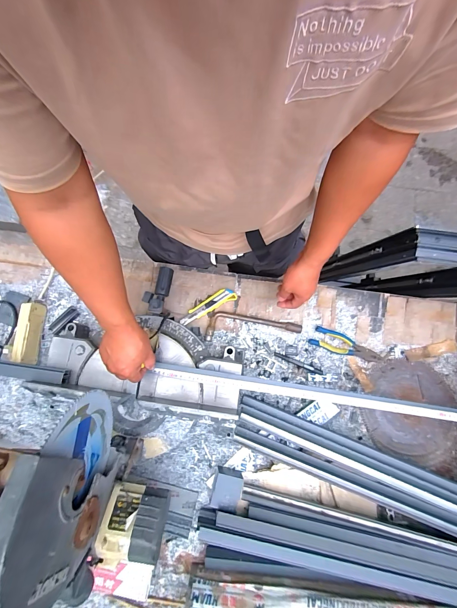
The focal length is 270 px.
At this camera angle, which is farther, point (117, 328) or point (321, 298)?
point (321, 298)

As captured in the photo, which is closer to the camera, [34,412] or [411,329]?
[34,412]

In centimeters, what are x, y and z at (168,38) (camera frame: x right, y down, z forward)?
(-4.4, -19.3, 19.1)

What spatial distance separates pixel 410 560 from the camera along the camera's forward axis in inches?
23.83

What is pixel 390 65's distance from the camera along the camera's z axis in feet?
0.716

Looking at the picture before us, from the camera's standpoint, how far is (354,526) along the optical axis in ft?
2.072

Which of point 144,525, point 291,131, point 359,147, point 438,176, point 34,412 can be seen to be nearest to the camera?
point 291,131

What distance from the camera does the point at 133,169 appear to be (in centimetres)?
29.9

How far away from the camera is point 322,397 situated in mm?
611

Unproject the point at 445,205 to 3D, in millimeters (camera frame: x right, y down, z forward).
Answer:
(1278, -585, 1634)

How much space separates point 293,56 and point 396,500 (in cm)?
85.4

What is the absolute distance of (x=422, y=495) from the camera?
639mm

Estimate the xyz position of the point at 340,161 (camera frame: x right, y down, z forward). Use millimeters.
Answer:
(166, -213, 405)

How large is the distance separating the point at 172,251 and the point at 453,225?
1.704m

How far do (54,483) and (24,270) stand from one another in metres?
0.668

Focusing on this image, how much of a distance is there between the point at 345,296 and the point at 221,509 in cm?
61.7

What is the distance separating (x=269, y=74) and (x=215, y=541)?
83.4 centimetres

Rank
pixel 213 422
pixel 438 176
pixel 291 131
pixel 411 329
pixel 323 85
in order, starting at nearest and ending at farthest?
pixel 323 85 < pixel 291 131 < pixel 213 422 < pixel 411 329 < pixel 438 176

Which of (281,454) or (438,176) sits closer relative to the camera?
(281,454)

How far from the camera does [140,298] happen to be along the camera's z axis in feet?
2.406

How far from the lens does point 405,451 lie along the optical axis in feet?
2.313

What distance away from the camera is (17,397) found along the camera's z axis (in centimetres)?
68.3

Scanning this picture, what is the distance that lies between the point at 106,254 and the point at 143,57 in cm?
26.2
